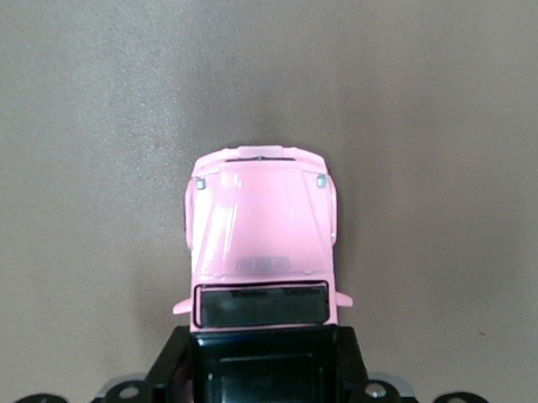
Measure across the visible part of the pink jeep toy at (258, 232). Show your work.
Actual size: about 5.7 cm
Edges: (254, 147), (264, 326)
Size in pixels = sqrt((264 - 254)^2 + (326 - 147)^2) = 179 px
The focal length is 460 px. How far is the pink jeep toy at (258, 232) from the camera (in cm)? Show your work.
Distance from the camera = focal length * actual size / size in pixels = 460 * 5.7 / 179 = 14.6 cm
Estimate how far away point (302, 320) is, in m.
0.135
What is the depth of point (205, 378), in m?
0.130
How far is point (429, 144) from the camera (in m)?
0.171
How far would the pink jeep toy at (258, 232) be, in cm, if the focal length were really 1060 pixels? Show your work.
Distance from the camera = focal length * actual size / size in pixels = 1060 * 5.7 / 179 = 33.8 cm
